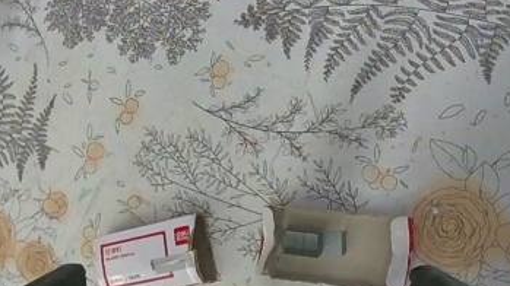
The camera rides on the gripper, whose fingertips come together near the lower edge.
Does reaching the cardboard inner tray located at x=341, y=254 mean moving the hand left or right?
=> right
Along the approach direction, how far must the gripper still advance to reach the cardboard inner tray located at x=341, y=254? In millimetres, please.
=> 89
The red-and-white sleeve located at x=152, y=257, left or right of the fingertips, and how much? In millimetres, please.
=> left 53
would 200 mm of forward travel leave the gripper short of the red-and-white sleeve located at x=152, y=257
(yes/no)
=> no
